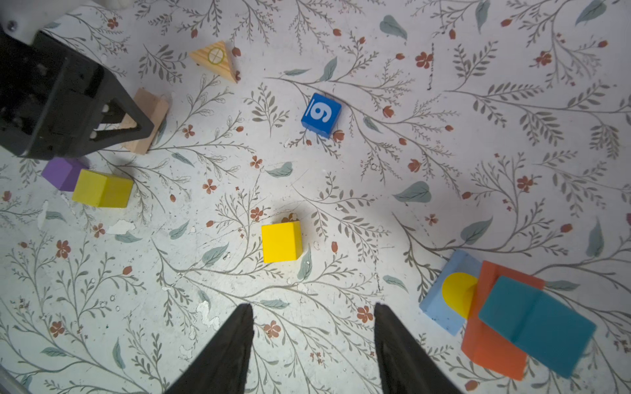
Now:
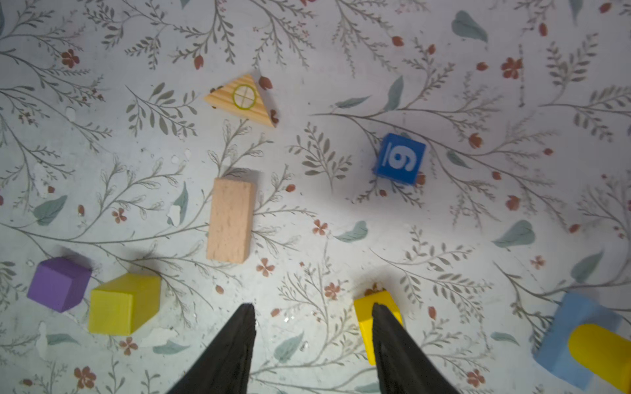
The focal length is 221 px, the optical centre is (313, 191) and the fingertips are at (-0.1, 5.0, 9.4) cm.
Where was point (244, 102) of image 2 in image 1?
[215, 59]
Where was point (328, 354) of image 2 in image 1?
[244, 266]
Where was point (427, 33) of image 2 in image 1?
[360, 28]
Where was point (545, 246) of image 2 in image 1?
[439, 206]
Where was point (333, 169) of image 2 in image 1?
[273, 119]
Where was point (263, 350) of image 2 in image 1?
[194, 253]
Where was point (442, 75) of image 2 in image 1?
[367, 59]
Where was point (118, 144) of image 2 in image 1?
[128, 82]
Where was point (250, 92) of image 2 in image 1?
[220, 53]
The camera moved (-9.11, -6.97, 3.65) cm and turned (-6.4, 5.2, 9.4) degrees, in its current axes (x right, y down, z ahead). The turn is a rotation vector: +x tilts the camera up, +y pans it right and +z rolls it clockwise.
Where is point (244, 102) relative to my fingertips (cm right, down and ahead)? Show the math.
Same point in image 1: (215, 59)
Lens distortion: small
Corrected for the turn = (215, 59) rotated by (6.4, -5.2, -9.4) degrees = (156, 37)
Parallax in x = 156 - 244 = -88 px
Pixels from centre = 156 - 313 = -157 px
Depth = (focal length * move right - pixels from centre * move ahead) / parallax = (221 * (-9.11) - (-157) * 3.65) / (-88) = (-2013.31 - (-573.05)) / (-88) = -1440.26 / (-88) = 16.4 cm
Right of the camera ≈ -5.1 cm
Down from the camera ≈ -6.2 cm
Offset = (right, down, depth) - fingertips = (-5.1, -6.2, 16.4) - (-0.1, 5.0, 9.4) = (-5.0, -11.2, 7.0) cm
If I closed now, would that point be between the fingertips? no
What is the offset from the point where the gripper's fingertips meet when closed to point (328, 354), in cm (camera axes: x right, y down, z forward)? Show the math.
Same point in image 1: (244, 266)
Lens distortion: small
Corrected for the turn = (244, 266) rotated by (6.4, -5.2, -9.4) degrees = (235, 253)
Parallax in y = 253 - 354 = -101 px
Pixels from centre = 253 - 191 = 62 px
Depth = (focal length * move down - pixels from centre * move ahead) / parallax = (221 * (-6.97) - 62 * 3.65) / (-101) = (-1540.37 - 226.3) / (-101) = -1766.67 / (-101) = 17.5 cm
Right of the camera ≈ 1.2 cm
Down from the camera ≈ 12.1 cm
Offset = (right, down, depth) - fingertips = (1.2, 12.1, 17.5) - (-0.1, 5.0, 9.4) = (1.3, 7.1, 8.1) cm
If I closed now, would that point be between the fingertips? no
